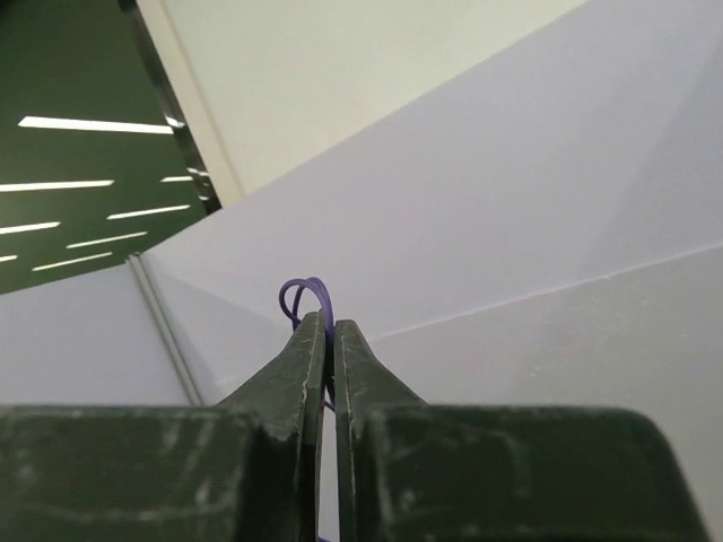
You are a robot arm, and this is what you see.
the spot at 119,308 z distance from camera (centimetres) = 102.3
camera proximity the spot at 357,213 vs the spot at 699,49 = spot at 699,49
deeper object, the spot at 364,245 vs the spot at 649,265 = spot at 364,245
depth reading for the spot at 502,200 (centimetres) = 74.1
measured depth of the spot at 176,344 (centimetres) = 111.7
